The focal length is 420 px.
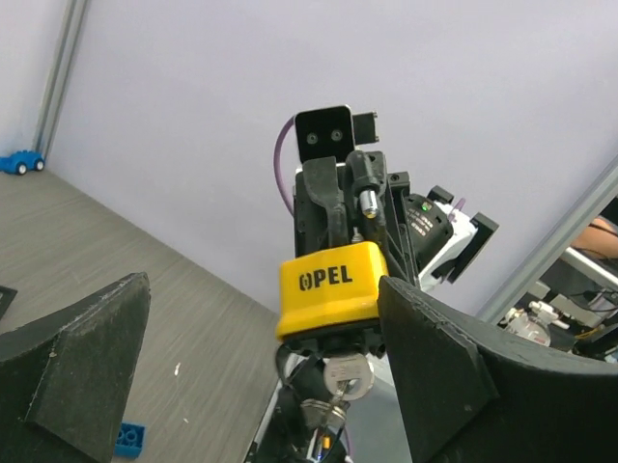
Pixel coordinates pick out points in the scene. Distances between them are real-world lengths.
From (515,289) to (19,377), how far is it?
854 mm

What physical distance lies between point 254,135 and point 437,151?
1.129ft

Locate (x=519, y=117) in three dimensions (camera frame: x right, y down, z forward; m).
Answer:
(0.347, -0.191, 0.727)

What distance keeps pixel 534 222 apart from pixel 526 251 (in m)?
0.055

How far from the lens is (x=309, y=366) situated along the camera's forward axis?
0.571 m

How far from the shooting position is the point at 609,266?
2.908 ft

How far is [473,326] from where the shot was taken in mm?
100

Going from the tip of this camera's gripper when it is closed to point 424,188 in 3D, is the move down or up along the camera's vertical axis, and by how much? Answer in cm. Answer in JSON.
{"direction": "up", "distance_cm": 9.8}

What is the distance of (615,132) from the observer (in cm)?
71.0

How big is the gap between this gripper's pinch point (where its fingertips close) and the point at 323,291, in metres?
0.031

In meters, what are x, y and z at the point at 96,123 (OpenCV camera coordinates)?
(-0.470, -0.238, 0.876)

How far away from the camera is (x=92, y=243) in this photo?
2.530ft

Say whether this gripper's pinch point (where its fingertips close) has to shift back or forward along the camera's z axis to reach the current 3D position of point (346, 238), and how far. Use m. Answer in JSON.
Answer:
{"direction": "forward", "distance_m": 0.032}

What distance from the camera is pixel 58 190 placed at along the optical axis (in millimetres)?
857

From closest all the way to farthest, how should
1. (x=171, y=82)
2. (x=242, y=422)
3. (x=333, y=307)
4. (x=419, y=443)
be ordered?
(x=419, y=443), (x=333, y=307), (x=242, y=422), (x=171, y=82)

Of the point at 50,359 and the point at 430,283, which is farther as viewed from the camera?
the point at 430,283

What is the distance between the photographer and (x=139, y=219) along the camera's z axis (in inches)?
35.81

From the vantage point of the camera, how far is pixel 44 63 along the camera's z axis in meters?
0.812

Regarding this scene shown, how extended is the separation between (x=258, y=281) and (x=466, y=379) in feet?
2.766

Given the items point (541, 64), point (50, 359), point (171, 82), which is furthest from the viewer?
point (171, 82)

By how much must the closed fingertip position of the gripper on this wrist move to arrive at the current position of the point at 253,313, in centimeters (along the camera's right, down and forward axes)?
(-9.9, 15.2, 70.6)

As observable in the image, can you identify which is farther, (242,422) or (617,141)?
(617,141)

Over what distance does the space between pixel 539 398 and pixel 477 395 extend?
19mm

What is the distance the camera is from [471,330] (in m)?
0.097

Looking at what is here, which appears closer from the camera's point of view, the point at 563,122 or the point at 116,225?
the point at 563,122

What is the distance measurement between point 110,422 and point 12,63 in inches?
35.15

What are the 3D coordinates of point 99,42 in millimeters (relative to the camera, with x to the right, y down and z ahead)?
(-432, -391, 820)
